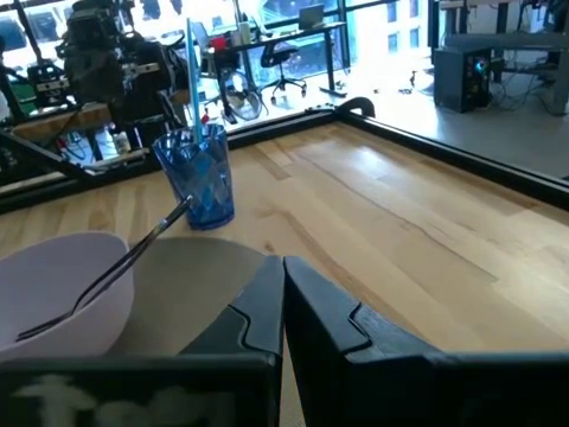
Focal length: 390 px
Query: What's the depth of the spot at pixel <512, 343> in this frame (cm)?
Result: 27.8 cm
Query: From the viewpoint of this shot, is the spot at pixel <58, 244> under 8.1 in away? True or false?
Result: false
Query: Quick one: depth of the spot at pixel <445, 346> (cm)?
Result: 28.0 cm
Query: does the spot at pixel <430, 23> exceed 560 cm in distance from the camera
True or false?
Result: false
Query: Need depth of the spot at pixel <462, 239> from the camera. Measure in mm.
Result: 383 mm
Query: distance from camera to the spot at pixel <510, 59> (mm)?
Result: 3247 mm
